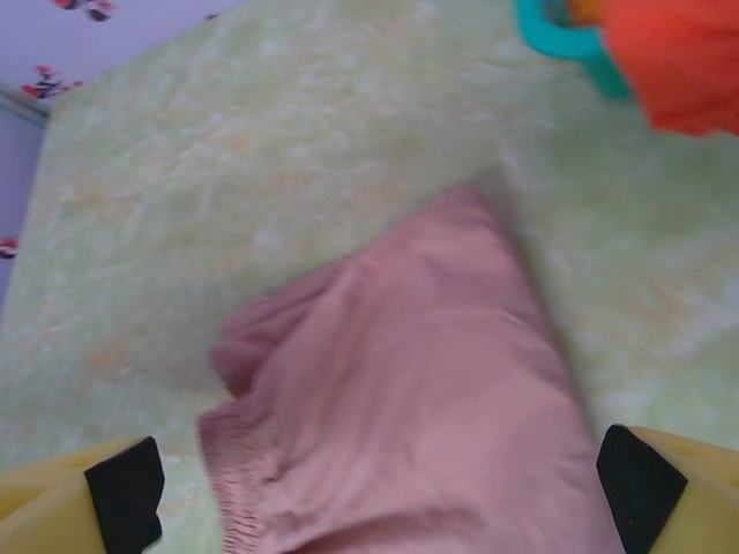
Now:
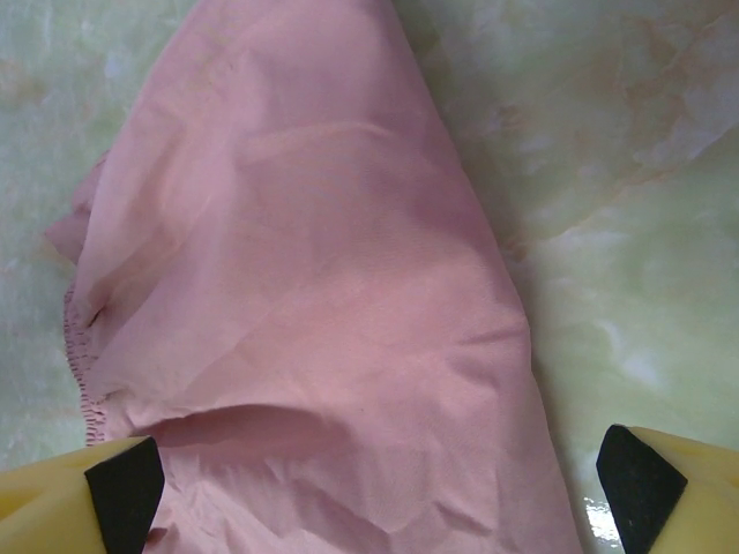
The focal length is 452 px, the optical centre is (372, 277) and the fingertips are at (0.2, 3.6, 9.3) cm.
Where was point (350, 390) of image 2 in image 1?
[475, 492]
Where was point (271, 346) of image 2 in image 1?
[416, 459]
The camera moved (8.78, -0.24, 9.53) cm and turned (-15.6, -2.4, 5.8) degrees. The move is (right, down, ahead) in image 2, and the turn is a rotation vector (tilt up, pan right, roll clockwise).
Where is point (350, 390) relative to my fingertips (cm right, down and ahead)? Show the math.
Same point in image 1: (475, 492)
Lens distortion: small
With the camera's turn undone = (475, 492) rotated by (15.6, 2.4, -5.8) degrees = (500, 346)
Disparity in x = 500 - 350 = 150 px
Pixels from centre = 500 - 372 = 128 px
Depth = (focal length · move right - pixels from centre · move ahead) / disparity = (452 · 8.78 - 128 · 9.53) / 150 = (3968.56 - 1219.84) / 150 = 2748.72 / 150 = 18.3 cm
Right of the camera = (x - centre x) · depth / focal length = (350 - 372) · 18.3 / 452 = -0.9 cm
Down from the camera = (y - centre y) · depth / focal length = (390 - 277) · 18.3 / 452 = 4.6 cm
Offset = (right, down, depth) - fingertips = (-0.9, 4.6, 18.3) - (0.2, 3.6, 9.3) = (-1.1, 1.0, 9.0) cm
Between the fingers? no
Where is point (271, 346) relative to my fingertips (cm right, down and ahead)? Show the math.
Same point in image 1: (416, 459)
Lens distortion: small
With the camera's turn undone = (416, 459) rotated by (15.6, 2.4, -5.8) degrees = (443, 322)
Disparity in x = 443 - 271 = 172 px
Pixels from centre = 443 - 372 = 71 px
Depth = (focal length · move right - pixels from centre · move ahead) / disparity = (452 · 8.78 - 71 · 9.53) / 172 = (3968.56 - 676.63) / 172 = 3291.93 / 172 = 19.1 cm
Right of the camera = (x - centre x) · depth / focal length = (271 - 372) · 19.1 / 452 = -4.3 cm
Down from the camera = (y - centre y) · depth / focal length = (346 - 277) · 19.1 / 452 = 2.9 cm
Offset = (right, down, depth) - fingertips = (-4.3, 2.9, 19.1) - (0.2, 3.6, 9.3) = (-4.5, -0.7, 9.8) cm
Between the fingers? no
